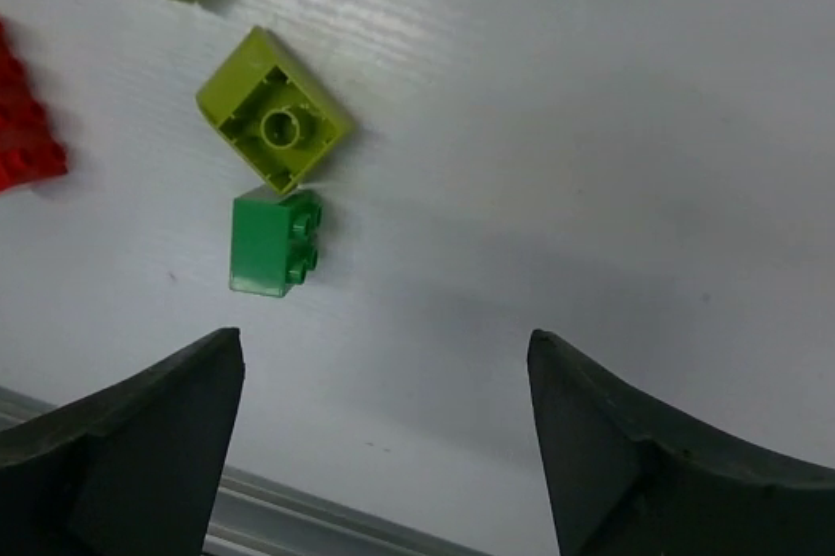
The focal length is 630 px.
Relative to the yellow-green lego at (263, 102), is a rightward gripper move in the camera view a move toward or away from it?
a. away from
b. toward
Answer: a
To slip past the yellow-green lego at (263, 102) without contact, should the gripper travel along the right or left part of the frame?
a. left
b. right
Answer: b
